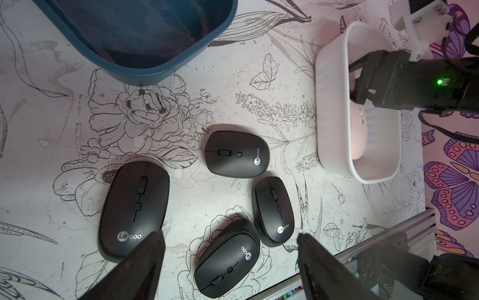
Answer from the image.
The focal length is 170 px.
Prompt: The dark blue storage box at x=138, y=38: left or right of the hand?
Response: left

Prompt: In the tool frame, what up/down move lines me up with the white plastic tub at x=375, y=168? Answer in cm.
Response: 9.2 down

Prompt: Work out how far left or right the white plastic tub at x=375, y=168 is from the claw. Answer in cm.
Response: 27.8 to the right

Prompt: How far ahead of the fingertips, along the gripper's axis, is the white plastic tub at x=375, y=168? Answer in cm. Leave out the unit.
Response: 21.0

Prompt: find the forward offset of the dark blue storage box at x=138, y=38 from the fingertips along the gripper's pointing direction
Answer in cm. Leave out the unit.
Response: 16.5

